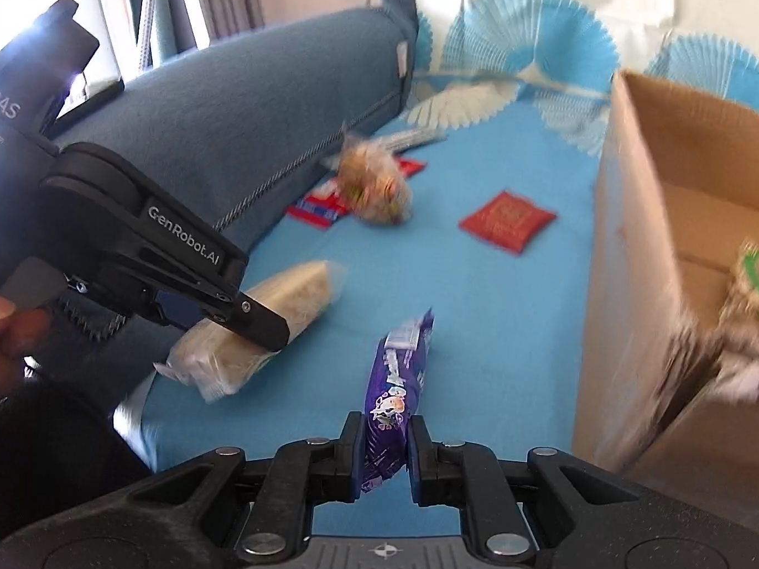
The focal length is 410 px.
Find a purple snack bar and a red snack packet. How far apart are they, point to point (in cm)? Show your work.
Purple snack bar: pixel (401, 354), depth ≈ 16.2 cm
Red snack packet: pixel (509, 219), depth ≈ 33.0 cm
Gap in the image plane ≈ 14.1 cm
Depth gap = 33.0 − 16.2 = 16.8 cm
Distance = √(gap in the image plane² + depth gap²) = √(14.1² + 16.8²) = 21.9 cm
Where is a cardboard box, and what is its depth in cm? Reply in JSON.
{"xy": [700, 174], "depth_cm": 29.8}
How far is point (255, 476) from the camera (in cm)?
8.3
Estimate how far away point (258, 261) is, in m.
0.337
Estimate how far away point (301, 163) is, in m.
0.386
